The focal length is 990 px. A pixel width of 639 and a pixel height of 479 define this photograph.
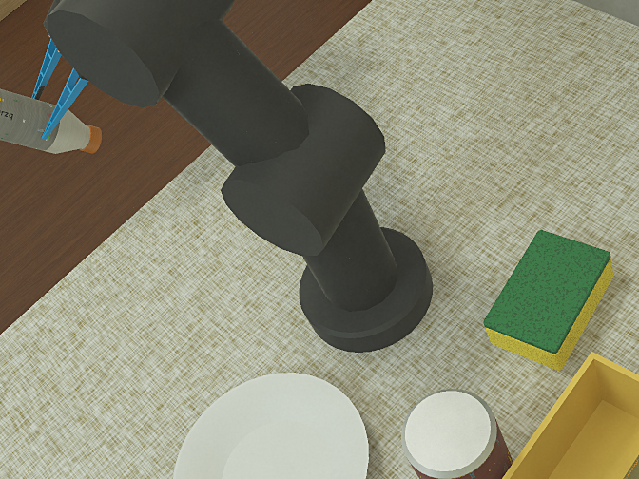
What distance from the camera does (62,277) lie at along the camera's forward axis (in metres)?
2.410

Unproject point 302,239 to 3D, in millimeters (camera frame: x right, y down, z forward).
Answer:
(-13, 0, 807)

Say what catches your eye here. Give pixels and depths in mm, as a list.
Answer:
- sponge (549, 298): 868 mm
- bottle (25, 122): 1038 mm
- can (455, 437): 741 mm

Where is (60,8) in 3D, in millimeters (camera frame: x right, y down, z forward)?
(-183, -163, 703)

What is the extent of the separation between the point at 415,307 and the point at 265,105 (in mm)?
262

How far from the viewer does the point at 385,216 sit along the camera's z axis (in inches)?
40.62

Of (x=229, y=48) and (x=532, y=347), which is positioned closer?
(x=229, y=48)

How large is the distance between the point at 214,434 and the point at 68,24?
0.407 metres

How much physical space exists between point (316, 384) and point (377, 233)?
15.3 cm

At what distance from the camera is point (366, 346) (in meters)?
0.928

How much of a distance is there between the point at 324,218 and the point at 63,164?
2.004 metres

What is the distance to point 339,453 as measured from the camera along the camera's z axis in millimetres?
878

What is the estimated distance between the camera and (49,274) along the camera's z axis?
2429 mm

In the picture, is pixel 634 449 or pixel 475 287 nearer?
pixel 634 449

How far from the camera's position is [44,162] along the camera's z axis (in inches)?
105.72

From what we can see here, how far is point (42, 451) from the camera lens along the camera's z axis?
0.995 m

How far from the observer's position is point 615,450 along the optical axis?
80.5 cm
